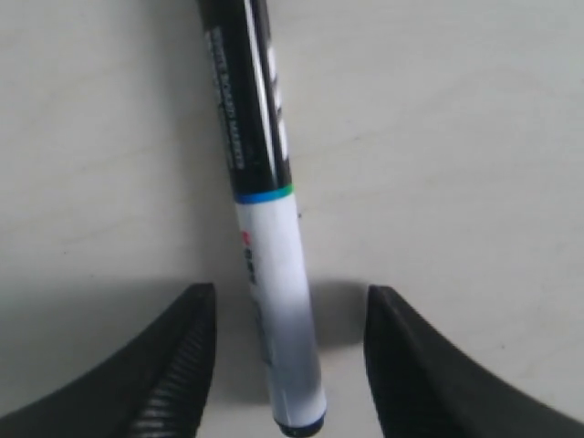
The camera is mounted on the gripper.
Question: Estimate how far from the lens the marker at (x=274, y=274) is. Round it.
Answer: Around 11 cm.

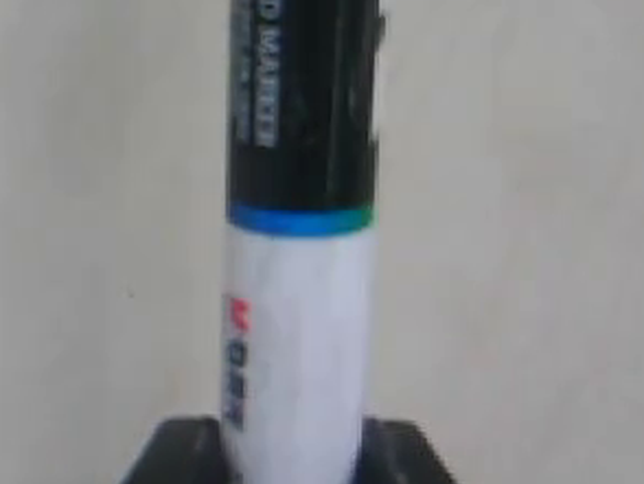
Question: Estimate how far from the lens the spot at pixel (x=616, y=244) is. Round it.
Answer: Around 15 cm.

